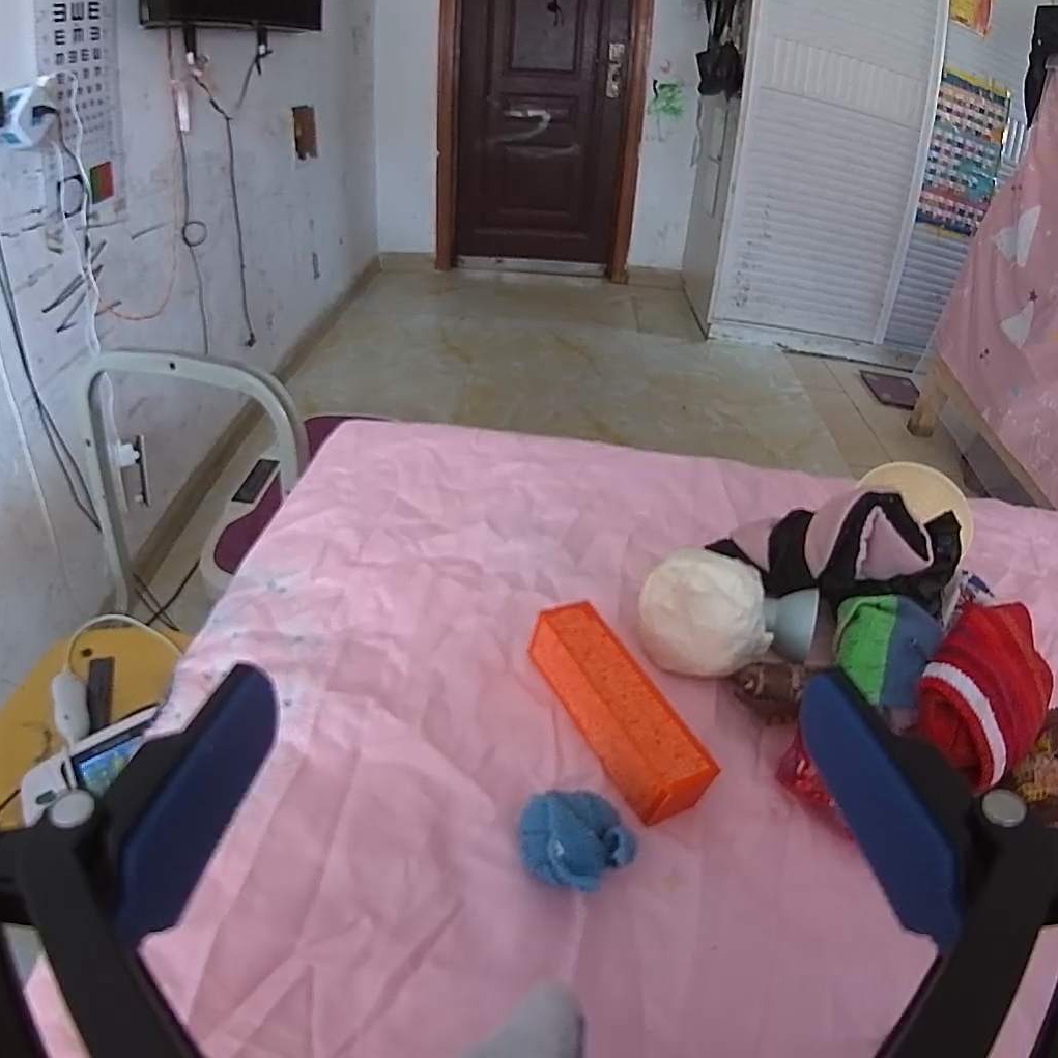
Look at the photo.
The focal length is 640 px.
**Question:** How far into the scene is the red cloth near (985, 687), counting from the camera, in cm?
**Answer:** 19.1

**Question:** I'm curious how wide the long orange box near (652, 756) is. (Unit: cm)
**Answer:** 3.1

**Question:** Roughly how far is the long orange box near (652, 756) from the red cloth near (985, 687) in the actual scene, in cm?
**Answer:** 13.3

